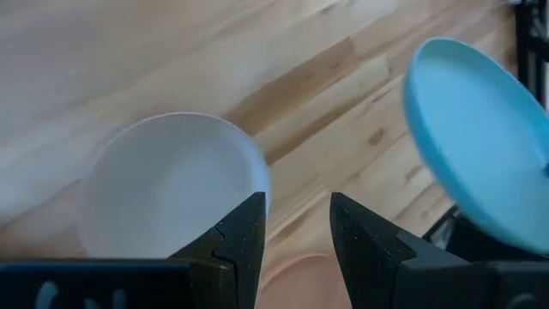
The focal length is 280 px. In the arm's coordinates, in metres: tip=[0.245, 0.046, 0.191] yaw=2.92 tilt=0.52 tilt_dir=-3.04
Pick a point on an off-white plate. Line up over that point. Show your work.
Off-white plate: pixel (180, 167)
Going straight down, the gripper lands at: (192, 142)
Error right in the image ~ -0.013 m
Error up in the image ~ -0.027 m
Image right, in the arm's axes = (cos(yaw), sin(yaw)) = (cos(2.92), sin(2.92)) = (-0.976, 0.220)
Image up, in the arm's axes = (-sin(yaw), cos(yaw)) = (-0.220, -0.976)
Move = error right * image right + error up * image up = -0.013 * (-0.976, 0.220) + (-0.027) * (-0.220, -0.976) = (0.019, 0.023) m
Target = tip + move = (0.245, 0.046) + (0.019, 0.023) = (0.264, 0.069) m
Length of the move = sqrt(0.019**2 + 0.023**2) = 0.030 m
Lined up already (within 0.02 m)? 0.030 >= 0.02, so no
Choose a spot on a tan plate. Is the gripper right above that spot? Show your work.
Tan plate: pixel (304, 284)
Going straight down, the gripper lands at: (192, 142)
Error right in the image ~ 0.151 m
Error up in the image ~ -0.225 m
Image right, in the arm's axes = (cos(yaw), sin(yaw)) = (cos(2.92), sin(2.92)) = (-0.976, 0.220)
Image up, in the arm's axes = (-sin(yaw), cos(yaw)) = (-0.220, -0.976)
Move = error right * image right + error up * image up = 0.151 * (-0.976, 0.220) + (-0.225) * (-0.220, -0.976) = (-0.098, 0.253) m
Target = tip + move = (0.245, 0.046) + (-0.098, 0.253) = (0.147, 0.299) m
Length of the move = sqrt((-0.098)**2 + 0.253**2) = 0.271 m
Lined up (within 0.02 m)? 0.271 >= 0.02, so no
